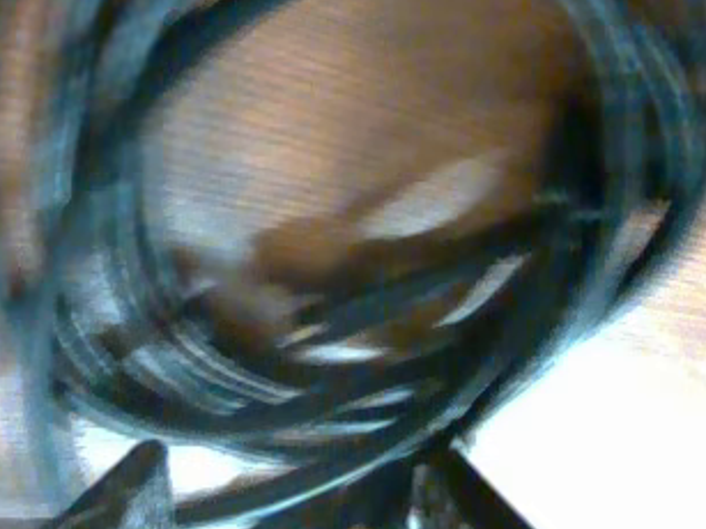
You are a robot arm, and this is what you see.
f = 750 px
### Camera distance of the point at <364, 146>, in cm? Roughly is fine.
Around 14 cm.

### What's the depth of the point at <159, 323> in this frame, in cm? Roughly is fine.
Around 14 cm.

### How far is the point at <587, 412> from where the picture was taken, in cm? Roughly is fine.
Around 23 cm.

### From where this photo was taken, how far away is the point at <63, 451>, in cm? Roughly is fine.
Around 15 cm.

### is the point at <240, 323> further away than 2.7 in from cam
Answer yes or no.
Yes.

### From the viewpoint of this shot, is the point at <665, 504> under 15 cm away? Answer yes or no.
No.

